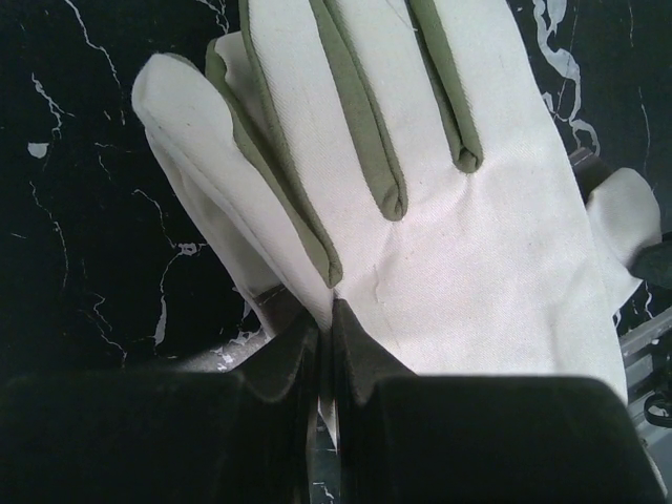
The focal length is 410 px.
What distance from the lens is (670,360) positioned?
27.5cm

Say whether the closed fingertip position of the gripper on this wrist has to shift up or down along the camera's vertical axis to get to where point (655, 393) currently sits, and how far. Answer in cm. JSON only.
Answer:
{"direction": "down", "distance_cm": 7.8}

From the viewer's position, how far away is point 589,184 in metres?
0.221

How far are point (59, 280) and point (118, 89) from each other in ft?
0.228

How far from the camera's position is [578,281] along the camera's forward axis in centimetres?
16.5

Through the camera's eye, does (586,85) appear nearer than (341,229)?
No

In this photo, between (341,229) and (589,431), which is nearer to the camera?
(589,431)

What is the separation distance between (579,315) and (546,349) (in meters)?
0.019

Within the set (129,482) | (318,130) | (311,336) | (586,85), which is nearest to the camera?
(129,482)

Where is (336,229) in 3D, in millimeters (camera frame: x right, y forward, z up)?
(3, 137, 9)

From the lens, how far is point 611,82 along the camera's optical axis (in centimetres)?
22.0

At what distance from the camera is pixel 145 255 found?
15.2cm

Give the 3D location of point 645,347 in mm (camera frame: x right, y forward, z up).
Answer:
(213, 273, -61)

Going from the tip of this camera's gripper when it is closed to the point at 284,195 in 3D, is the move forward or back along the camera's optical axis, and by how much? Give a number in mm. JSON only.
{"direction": "back", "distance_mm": 27}

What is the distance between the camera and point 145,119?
0.322 ft

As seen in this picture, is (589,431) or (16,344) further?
(16,344)

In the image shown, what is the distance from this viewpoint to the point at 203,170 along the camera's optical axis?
0.104m

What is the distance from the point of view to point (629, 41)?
0.220 metres

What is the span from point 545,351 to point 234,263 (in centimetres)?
13.0

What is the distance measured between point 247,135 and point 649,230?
0.568ft

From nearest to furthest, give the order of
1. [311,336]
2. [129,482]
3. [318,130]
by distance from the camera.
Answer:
[129,482], [311,336], [318,130]

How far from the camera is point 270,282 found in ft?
0.439

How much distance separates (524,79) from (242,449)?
0.148 meters

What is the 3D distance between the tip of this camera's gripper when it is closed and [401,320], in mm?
29

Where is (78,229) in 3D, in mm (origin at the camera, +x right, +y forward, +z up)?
(-87, 142, 9)

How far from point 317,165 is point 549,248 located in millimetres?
97

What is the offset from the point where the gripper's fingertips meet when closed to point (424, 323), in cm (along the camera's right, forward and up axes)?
(3.7, 0.6, -0.7)
